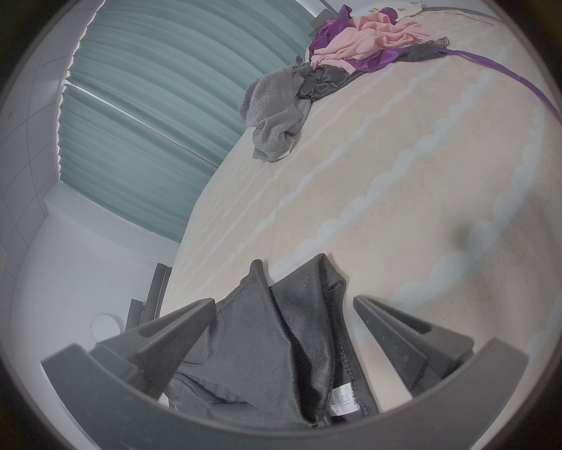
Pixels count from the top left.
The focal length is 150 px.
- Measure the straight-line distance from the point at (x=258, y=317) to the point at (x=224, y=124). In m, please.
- 1.608 m.
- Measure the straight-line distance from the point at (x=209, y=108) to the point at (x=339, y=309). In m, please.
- 1.668 m.
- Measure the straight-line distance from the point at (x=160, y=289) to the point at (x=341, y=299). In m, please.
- 2.530 m.
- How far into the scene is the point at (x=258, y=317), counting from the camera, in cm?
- 13.6 cm.
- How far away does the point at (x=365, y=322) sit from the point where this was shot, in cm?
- 7.2 cm.
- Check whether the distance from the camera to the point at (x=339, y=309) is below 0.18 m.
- Yes.
